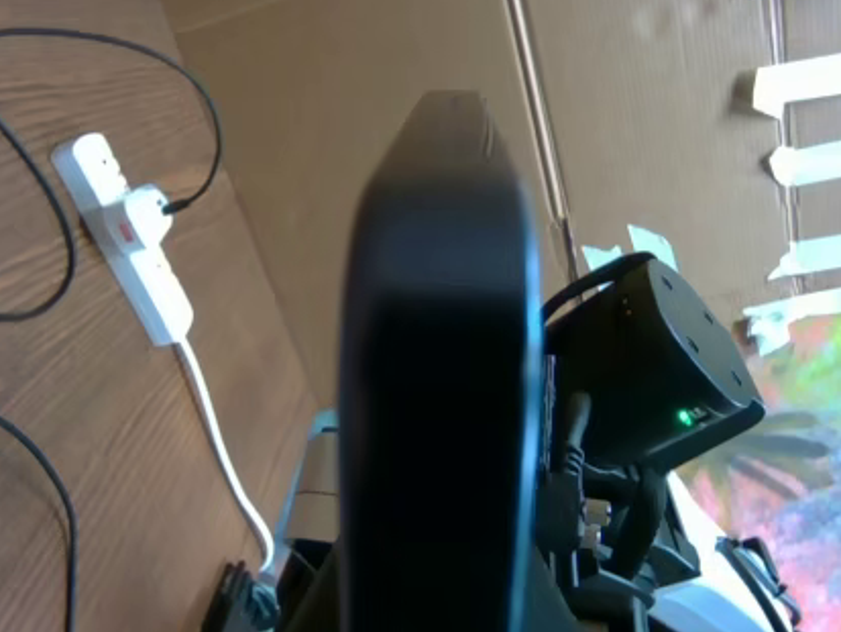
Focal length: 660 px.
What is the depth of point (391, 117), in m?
0.901
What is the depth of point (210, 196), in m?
0.863
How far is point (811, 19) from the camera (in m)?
0.829
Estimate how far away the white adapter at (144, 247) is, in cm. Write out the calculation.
Physical span ≈ 20.6 cm
Edges: (85, 135), (188, 330)
Apparent span = √((188 − 85)² + (330 − 135)²) = 221 px
Distance = focal length × physical span ÷ apparent span = 660 × 20.6 ÷ 221 = 61.5 cm
